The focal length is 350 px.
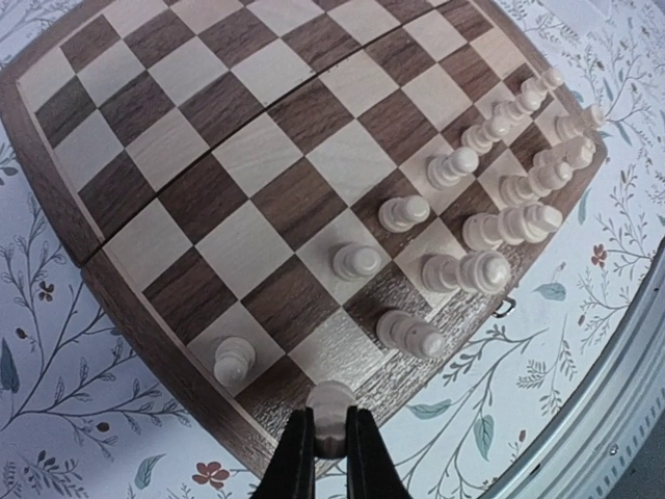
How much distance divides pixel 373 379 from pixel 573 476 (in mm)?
209

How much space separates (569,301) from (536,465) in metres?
0.116

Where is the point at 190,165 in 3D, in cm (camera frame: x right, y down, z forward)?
(-6.0, -3.4, 14.3)

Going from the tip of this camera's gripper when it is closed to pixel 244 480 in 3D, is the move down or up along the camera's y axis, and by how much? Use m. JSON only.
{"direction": "down", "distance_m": 0.074}

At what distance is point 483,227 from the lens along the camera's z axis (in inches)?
5.77

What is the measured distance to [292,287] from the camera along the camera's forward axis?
0.146 meters

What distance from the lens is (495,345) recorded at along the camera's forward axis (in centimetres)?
18.5

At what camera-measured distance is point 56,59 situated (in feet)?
0.448

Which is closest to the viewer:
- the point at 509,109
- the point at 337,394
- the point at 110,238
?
the point at 337,394

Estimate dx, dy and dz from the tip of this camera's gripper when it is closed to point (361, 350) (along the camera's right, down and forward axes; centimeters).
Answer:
(1.3, -0.6, 5.5)

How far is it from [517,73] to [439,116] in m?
0.072

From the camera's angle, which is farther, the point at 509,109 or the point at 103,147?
the point at 509,109

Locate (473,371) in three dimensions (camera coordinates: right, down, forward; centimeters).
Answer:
(8.2, 7.2, 18.1)

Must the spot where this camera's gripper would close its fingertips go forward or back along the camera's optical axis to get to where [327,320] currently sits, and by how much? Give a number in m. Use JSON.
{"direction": "forward", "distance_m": 0.053}

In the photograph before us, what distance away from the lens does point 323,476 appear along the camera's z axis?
0.163m

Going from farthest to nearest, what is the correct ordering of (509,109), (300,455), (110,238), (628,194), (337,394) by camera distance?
1. (628,194)
2. (509,109)
3. (110,238)
4. (337,394)
5. (300,455)

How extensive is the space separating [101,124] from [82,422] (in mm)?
158

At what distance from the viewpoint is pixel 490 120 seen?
142 millimetres

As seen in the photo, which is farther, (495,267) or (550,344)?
(550,344)

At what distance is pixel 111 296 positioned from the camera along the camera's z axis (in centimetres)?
13.2

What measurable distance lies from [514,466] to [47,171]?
321 mm

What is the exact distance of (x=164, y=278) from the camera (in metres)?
0.137

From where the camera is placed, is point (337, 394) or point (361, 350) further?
point (361, 350)

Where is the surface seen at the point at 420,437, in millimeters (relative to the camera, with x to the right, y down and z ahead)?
(51, 107, 173)

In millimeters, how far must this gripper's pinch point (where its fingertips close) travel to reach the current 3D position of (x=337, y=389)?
15

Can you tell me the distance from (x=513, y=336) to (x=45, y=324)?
0.269 metres

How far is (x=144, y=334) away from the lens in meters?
0.134
